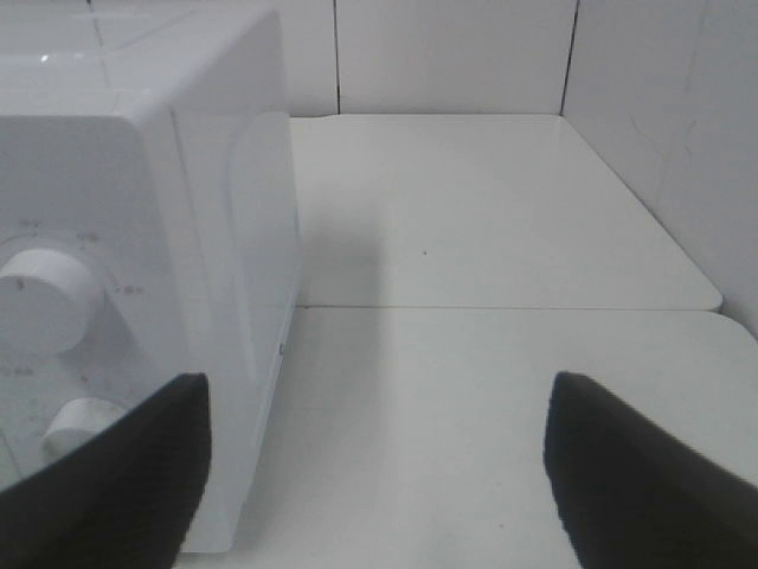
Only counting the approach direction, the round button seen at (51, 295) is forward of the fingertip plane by 92 mm.
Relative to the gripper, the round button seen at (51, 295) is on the left.
